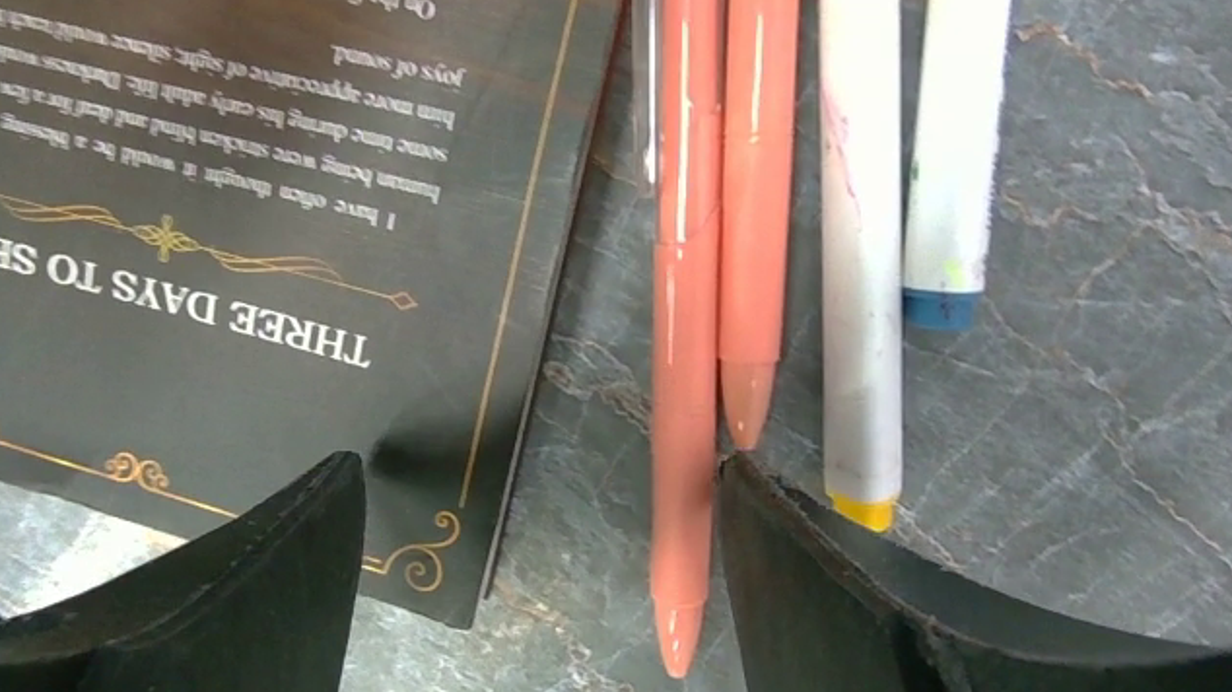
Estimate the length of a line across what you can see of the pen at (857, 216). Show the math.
True size ≈ 1.2 cm
Opposite edges: (823, 217), (901, 216)
Size in the image = √((901 - 823)² + (217 - 216)²) = 78 px
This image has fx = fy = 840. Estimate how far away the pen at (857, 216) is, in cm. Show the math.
Depth = focal length · true size / size in the image = 840 · 1.2 / 78 = 12.9 cm
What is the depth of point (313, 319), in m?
0.154
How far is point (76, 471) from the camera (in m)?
0.169
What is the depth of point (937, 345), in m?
0.150
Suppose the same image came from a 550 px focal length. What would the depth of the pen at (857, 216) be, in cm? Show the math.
Depth = focal length · true size / size in the image = 550 · 1.2 / 78 = 8.5 cm
